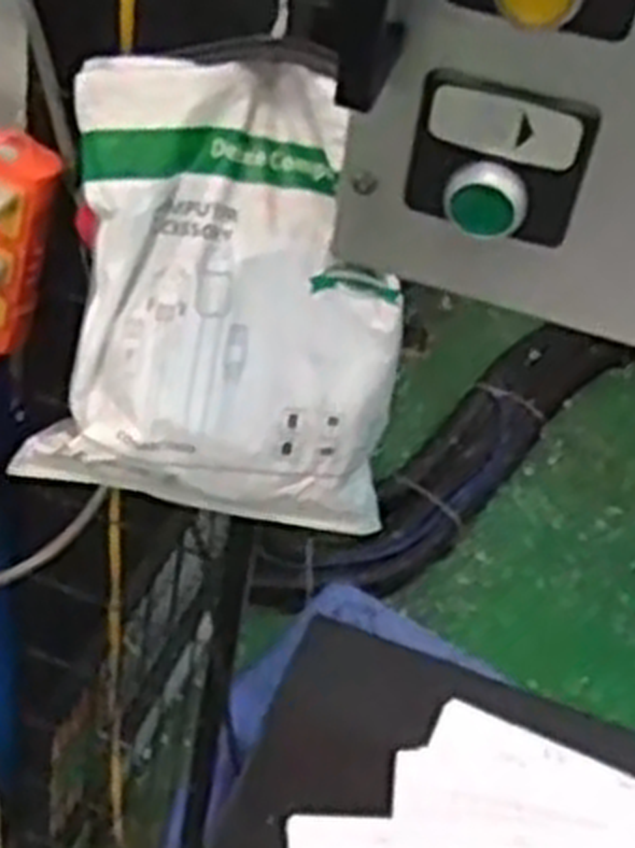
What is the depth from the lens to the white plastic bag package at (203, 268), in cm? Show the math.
Edge pixels: (222, 61), (225, 514)
Physical size parallel to the image plane ~ 26.0 cm
Apparent size = sqrt((225 - 222)**2 + (514 - 61)**2) = 453 px
Focal length ~ 1270 px
Distance from the camera = focal length * physical size / apparent size = 1270 * 26.0 / 453 = 72.9 cm
